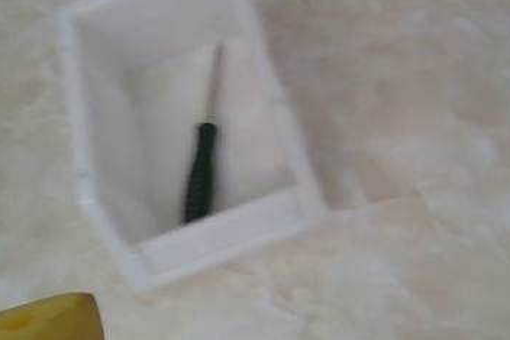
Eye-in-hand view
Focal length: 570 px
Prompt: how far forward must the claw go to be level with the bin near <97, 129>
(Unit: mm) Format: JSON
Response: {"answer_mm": 228}

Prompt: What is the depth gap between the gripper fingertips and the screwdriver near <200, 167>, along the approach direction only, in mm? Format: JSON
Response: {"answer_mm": 245}

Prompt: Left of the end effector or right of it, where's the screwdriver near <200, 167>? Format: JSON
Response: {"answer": "left"}

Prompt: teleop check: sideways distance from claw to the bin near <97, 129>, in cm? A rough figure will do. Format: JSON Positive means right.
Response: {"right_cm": -13}

